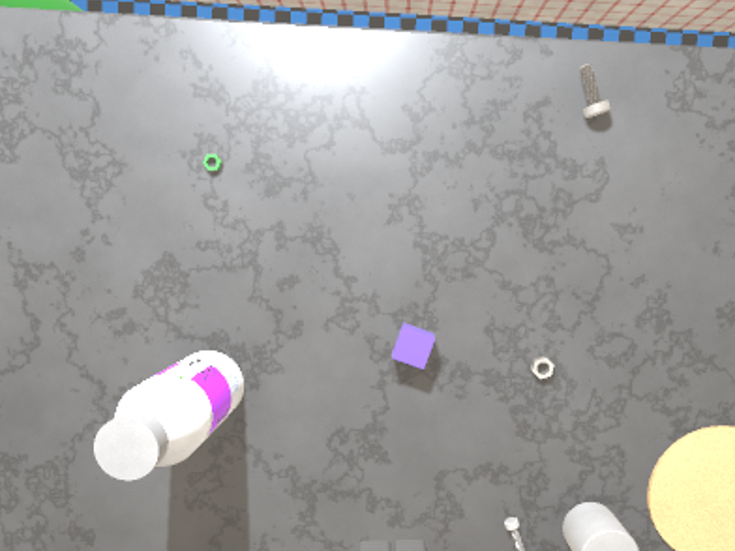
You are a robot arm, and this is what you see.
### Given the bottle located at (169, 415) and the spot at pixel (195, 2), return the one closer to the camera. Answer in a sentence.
Of the bottle located at (169, 415) and the spot at pixel (195, 2), the camera is closer to the bottle located at (169, 415).

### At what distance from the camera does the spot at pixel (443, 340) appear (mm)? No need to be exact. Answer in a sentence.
The distance between the lens and the spot at pixel (443, 340) is 421 mm.

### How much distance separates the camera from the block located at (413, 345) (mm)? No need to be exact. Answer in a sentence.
In this image, the depth of the block located at (413, 345) is roughly 400 mm.

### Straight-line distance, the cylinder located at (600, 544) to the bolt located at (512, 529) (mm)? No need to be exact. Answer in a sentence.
The vector from the cylinder located at (600, 544) to the bolt located at (512, 529) has a length of 60 mm.

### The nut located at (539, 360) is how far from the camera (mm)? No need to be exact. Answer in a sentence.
In camera coordinates, the nut located at (539, 360) has a depth of 412 mm.

